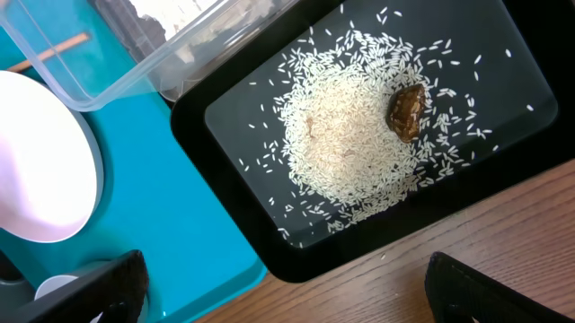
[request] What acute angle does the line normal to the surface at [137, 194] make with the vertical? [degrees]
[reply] Roughly 1°.
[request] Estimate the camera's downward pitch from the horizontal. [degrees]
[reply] Roughly 71°.
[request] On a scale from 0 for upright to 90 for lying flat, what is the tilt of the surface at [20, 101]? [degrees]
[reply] Roughly 72°.
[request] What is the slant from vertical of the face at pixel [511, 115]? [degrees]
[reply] Roughly 90°.
